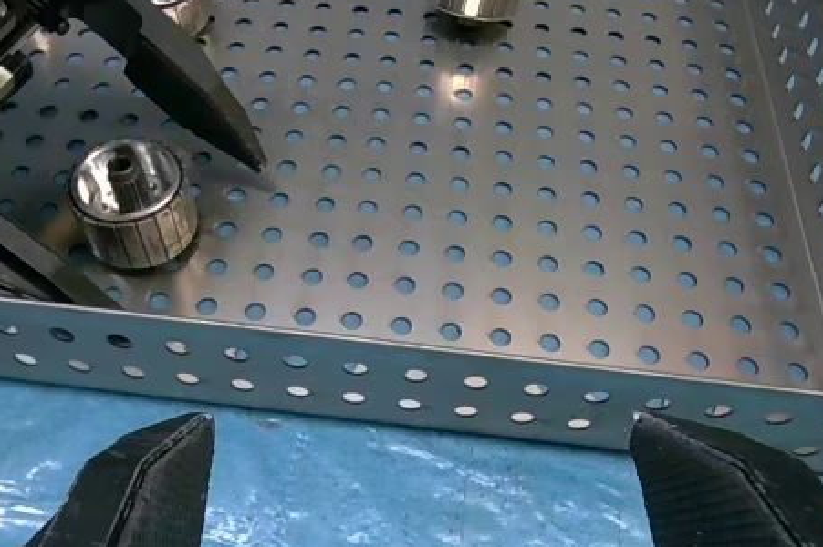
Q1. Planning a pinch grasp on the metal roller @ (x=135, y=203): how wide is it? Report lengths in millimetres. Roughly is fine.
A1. 34mm

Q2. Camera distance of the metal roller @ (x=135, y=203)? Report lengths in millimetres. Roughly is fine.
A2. 205mm

